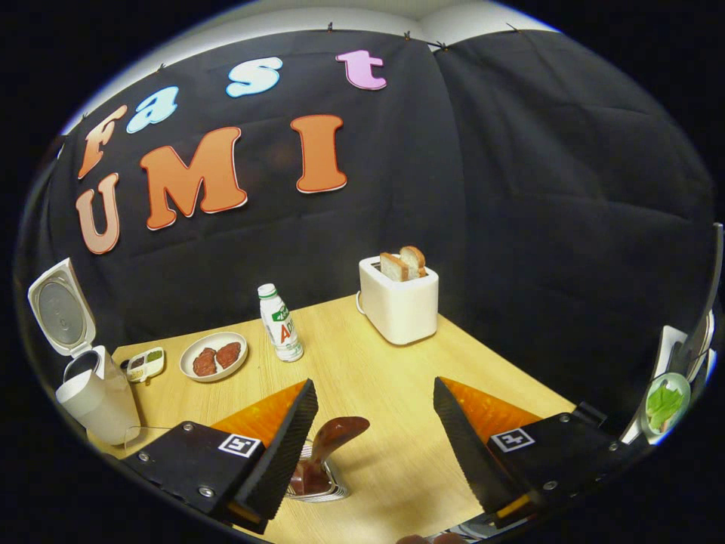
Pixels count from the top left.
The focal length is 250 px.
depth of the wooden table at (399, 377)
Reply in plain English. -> The range from the camera to the wooden table at (399, 377) is 40.7 centimetres.
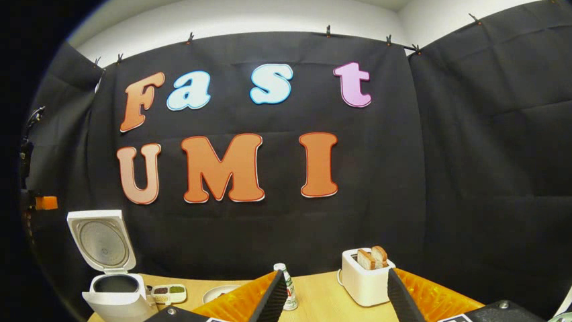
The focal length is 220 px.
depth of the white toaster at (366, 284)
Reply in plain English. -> The range from the camera to the white toaster at (366, 284) is 48.0 centimetres.
